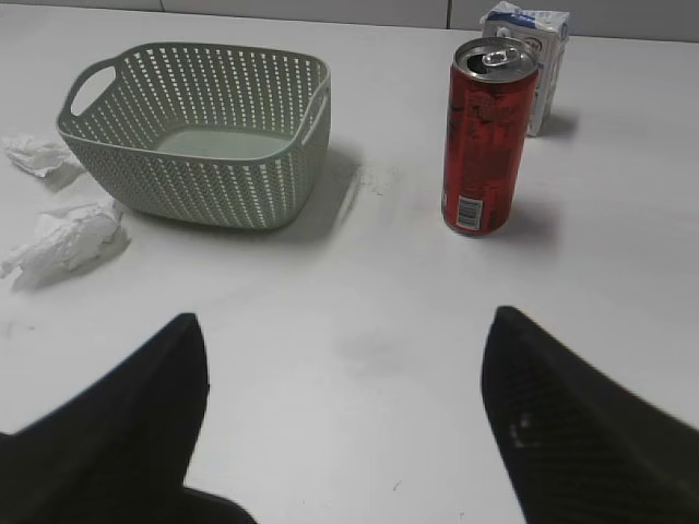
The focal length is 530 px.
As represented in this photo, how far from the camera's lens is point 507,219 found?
0.437 metres

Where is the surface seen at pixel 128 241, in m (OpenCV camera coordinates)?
(-0.190, 0.000, 0.458)

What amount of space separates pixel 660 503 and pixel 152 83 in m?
0.534

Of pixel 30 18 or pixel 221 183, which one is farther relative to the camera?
pixel 30 18

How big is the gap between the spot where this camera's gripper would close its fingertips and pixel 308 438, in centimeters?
23.0

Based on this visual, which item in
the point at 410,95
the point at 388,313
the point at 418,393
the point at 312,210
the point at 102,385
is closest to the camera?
the point at 102,385

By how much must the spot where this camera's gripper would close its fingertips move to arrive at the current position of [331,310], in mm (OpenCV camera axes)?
(-14, 25, 271)

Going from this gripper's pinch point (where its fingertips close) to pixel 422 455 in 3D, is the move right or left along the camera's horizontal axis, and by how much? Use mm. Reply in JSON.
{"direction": "right", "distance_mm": 42}

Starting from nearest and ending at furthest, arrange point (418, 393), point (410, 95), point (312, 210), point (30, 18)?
point (418, 393) < point (312, 210) < point (410, 95) < point (30, 18)

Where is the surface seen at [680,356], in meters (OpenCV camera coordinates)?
(0.209, 0.073, 0.344)

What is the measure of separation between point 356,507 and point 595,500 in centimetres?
25.4

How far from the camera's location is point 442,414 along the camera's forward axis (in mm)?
332

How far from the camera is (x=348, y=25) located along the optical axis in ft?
2.269

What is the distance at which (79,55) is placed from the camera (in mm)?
695

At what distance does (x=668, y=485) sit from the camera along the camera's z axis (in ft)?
0.197

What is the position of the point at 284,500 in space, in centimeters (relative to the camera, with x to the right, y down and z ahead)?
(-3.8, 14.7, 30.6)

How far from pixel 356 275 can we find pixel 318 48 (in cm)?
36.4

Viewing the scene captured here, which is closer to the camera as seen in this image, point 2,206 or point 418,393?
point 418,393

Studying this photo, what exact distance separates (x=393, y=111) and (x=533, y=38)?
0.155 metres

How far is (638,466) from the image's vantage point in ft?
0.214

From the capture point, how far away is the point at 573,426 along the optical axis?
8.2 centimetres

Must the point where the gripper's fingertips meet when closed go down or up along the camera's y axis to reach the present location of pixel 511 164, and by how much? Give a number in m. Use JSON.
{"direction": "up", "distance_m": 0.080}

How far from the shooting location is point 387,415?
1.097 feet

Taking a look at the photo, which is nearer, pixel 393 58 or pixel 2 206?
pixel 2 206

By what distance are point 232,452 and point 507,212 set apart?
10.45 inches

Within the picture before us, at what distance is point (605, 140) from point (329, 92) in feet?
0.850

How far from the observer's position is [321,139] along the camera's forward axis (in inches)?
17.41
